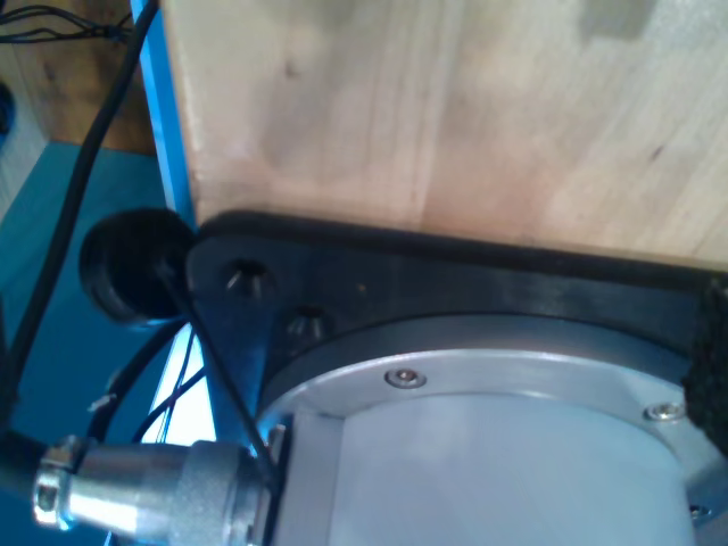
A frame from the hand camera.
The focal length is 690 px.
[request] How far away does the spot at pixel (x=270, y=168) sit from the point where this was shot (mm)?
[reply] It's about 119 mm away.
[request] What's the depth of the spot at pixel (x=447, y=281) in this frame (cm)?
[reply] Roughly 12.7 cm from the viewpoint.
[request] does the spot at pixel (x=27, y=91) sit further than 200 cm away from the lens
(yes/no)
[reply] no
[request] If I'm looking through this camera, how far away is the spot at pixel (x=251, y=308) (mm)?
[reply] Roughly 139 mm from the viewpoint.
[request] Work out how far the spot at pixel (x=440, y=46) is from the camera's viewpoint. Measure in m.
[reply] About 0.098 m from the camera.
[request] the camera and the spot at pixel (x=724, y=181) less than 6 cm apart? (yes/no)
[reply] no
